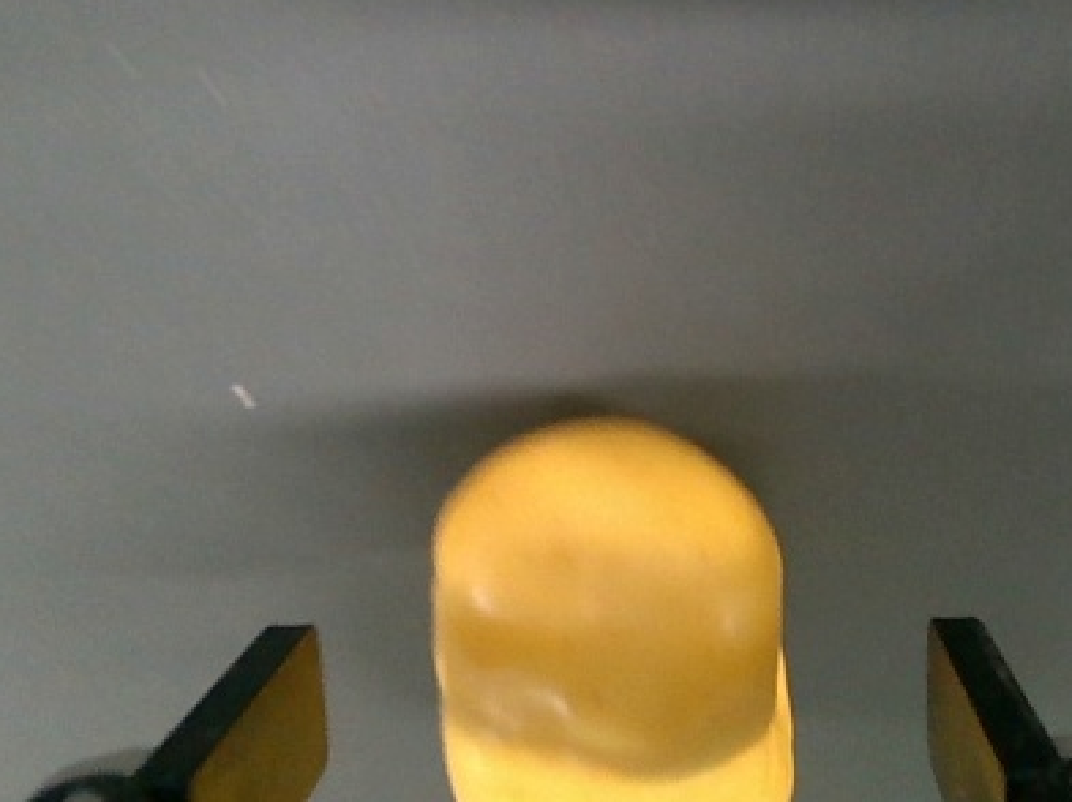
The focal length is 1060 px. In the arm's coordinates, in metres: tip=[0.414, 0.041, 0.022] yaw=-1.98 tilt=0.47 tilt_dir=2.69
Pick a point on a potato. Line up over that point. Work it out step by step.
Potato: pixel (609, 696)
Going straight down, the gripper lands at: (629, 692)
Gap right in the image ≈ -0.001 m
Gap up in the image ≈ 0.009 m
Image right, in the arm's axes = (cos(yaw), sin(yaw)) = (cos(-1.98), sin(-1.98)) = (-0.398, -0.917)
Image up, in the arm's axes = (-sin(yaw), cos(yaw)) = (0.917, -0.398)
Move = gap right × image right + gap up × image up = -0.001 × (-0.398, -0.917) + 0.009 × (0.917, -0.398) = (0.009, -0.003) m
New position = tip + move = (0.414, 0.041) + (0.009, -0.003) = (0.423, 0.038) m
Distance to move = √(0.009² + (-0.003)²) = 0.009 m
Lined up before the move (within 0.02 m)? 0.009 < 0.02, so yes
